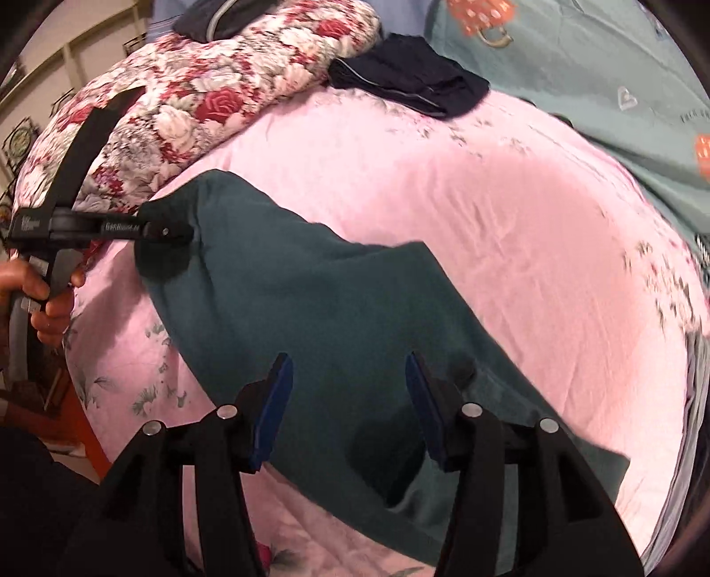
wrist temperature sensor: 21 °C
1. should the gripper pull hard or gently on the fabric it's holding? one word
gently
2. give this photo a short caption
robot grippers handling a garment on a bed
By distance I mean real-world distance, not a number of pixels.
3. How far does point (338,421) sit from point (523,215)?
28.7 cm.
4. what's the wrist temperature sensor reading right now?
the wrist temperature sensor reads 21 °C.
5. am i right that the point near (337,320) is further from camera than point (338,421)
Yes.
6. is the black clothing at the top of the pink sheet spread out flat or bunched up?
it's bunched up in a small heap.
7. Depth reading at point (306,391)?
17.1 cm.
